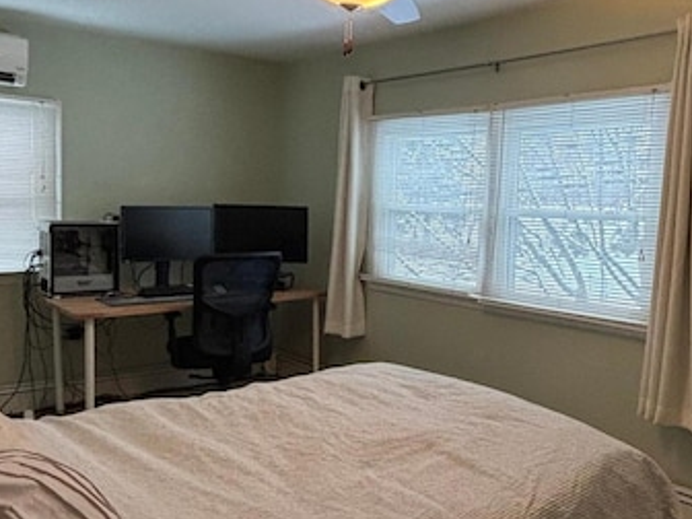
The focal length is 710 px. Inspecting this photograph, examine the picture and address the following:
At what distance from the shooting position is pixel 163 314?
14.7 feet

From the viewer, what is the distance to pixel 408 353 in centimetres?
428

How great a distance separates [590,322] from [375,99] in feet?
6.61

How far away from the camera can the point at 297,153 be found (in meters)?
5.19

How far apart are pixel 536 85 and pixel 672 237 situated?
3.60ft

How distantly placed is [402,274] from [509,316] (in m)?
0.88

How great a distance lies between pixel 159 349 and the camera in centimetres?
487

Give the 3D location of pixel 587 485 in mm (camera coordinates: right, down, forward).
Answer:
(676, 629, 1919)

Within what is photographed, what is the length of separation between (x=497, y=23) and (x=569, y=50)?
1.68ft

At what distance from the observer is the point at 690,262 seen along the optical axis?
2740mm

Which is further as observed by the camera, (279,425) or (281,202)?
(281,202)

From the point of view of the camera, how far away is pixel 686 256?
2.76 metres

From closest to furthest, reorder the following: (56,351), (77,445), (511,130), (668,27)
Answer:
(77,445) → (668,27) → (511,130) → (56,351)

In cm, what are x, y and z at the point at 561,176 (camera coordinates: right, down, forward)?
(105, -41, 337)

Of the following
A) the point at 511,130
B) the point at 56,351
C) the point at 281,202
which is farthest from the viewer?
the point at 281,202

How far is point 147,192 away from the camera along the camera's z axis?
4.79 metres

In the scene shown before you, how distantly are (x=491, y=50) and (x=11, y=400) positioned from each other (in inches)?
135

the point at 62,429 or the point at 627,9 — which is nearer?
the point at 62,429

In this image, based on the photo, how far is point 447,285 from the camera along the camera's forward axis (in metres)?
4.01

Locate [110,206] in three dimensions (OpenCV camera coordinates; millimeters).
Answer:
(-1486, -334, 4673)

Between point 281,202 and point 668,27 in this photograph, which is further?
point 281,202

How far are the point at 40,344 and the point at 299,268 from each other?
1727 mm

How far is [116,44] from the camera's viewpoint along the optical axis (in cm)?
460
